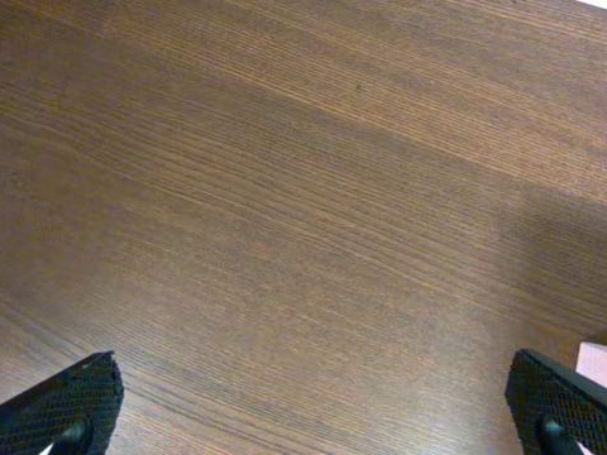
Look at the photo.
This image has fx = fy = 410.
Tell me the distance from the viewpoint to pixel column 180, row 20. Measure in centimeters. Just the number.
35.0
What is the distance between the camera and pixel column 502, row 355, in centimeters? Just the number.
30.5
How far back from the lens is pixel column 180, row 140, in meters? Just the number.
0.343
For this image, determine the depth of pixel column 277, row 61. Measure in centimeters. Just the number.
33.9
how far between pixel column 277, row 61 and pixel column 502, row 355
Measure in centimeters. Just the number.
29.3
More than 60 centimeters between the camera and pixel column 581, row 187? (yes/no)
no
